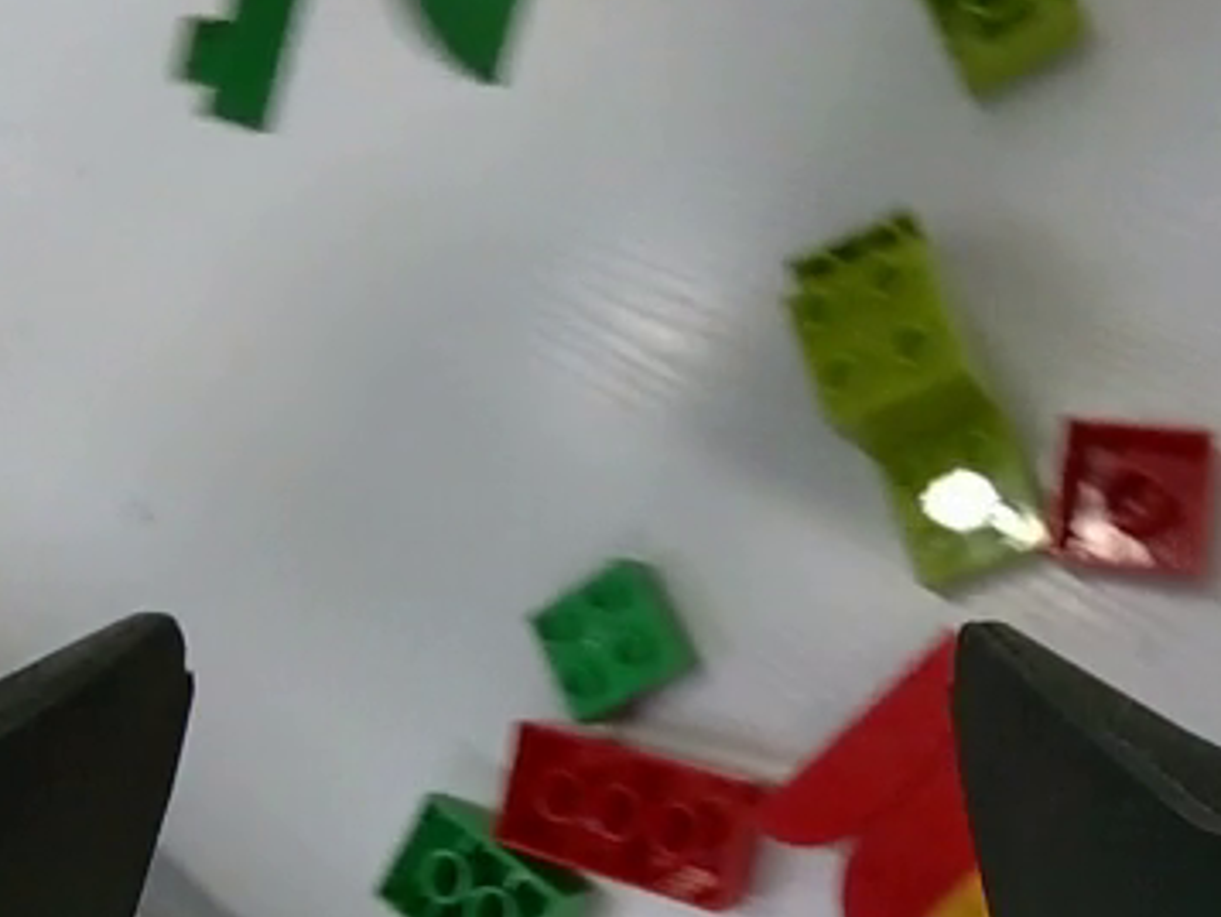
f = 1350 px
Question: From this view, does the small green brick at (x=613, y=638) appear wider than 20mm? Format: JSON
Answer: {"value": true}

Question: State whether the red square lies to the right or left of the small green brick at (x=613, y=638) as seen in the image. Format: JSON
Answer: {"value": "right"}

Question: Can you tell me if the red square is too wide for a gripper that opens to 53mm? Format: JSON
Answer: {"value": false}

